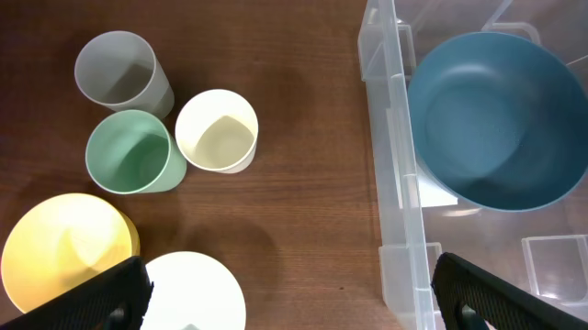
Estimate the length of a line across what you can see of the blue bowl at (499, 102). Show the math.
Physical span ≈ 20.6 cm
Edges: (497, 33), (497, 209)
Apparent span = 209 − 33 = 176 px
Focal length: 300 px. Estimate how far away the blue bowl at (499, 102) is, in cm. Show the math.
Depth = focal length × physical span ÷ apparent span = 300 × 20.6 ÷ 176 = 35.1 cm
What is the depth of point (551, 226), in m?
0.355
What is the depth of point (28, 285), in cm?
28.8
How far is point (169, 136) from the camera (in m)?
0.273
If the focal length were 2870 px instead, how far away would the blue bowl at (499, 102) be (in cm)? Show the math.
Depth = focal length × physical span ÷ apparent span = 2870 × 20.6 ÷ 176 = 335.9 cm
